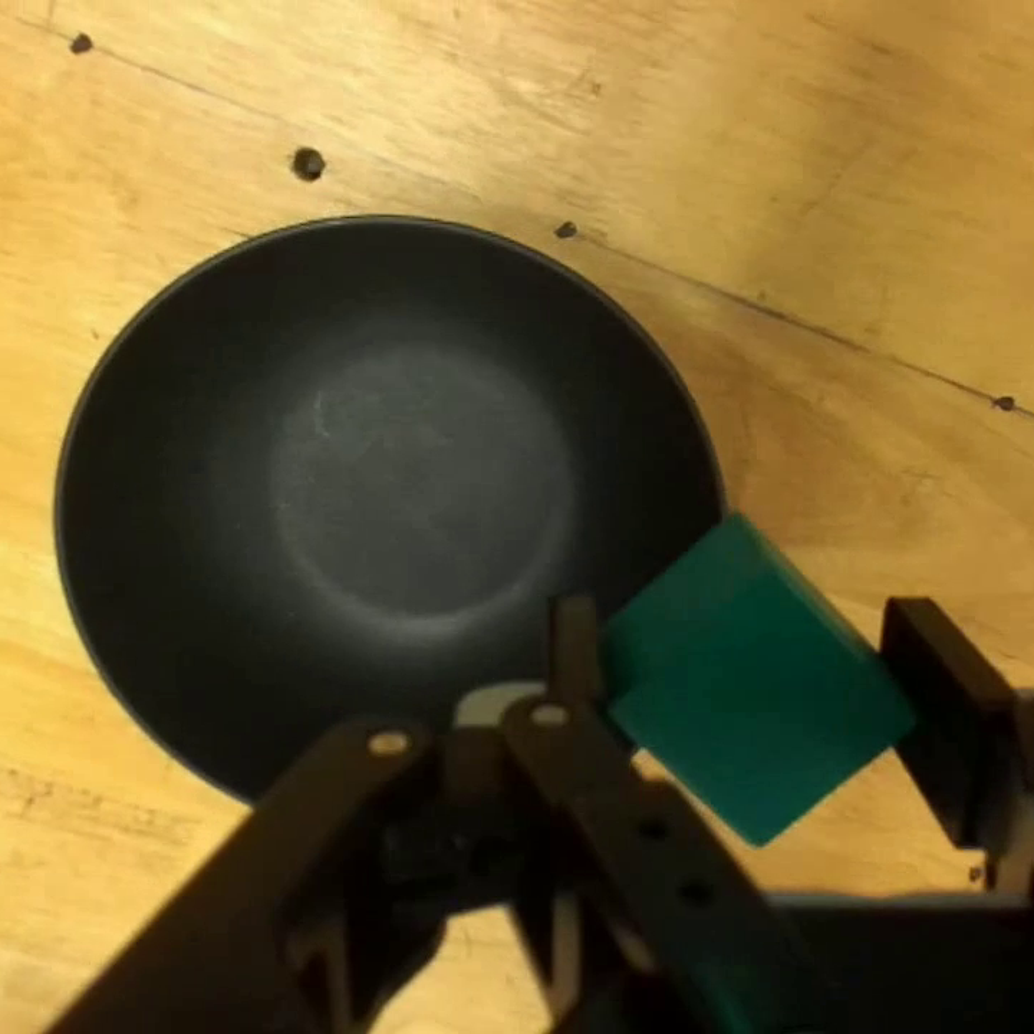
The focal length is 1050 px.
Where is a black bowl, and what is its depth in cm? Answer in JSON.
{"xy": [418, 473], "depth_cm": 32.5}
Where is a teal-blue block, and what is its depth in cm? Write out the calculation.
Position in the image: (758, 682)
Edges: (662, 763), (833, 607)
Size in pixels = sqrt((833 - 662)^2 + (763 - 607)^2) = 231 px
Physical size ≈ 3.3 cm
Distance = focal length * physical size / size in pixels = 1050 * 3.3 / 231 = 15.0 cm
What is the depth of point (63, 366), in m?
0.325
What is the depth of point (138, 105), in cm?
30.3
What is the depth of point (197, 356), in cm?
29.0
